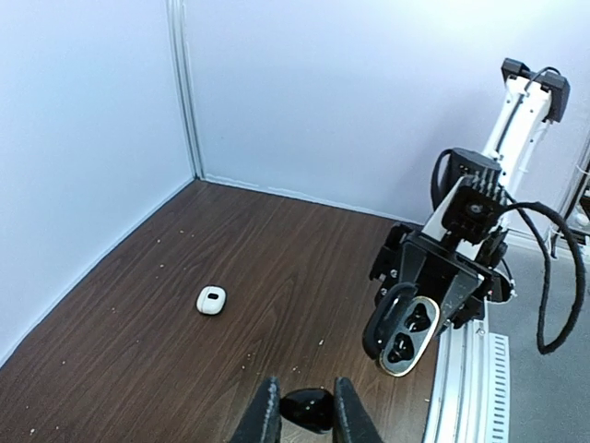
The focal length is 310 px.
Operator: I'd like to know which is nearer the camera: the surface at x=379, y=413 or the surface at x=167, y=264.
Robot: The surface at x=379, y=413
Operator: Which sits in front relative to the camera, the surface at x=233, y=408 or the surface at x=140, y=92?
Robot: The surface at x=233, y=408
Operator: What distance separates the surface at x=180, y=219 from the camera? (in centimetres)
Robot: Roughly 72 cm
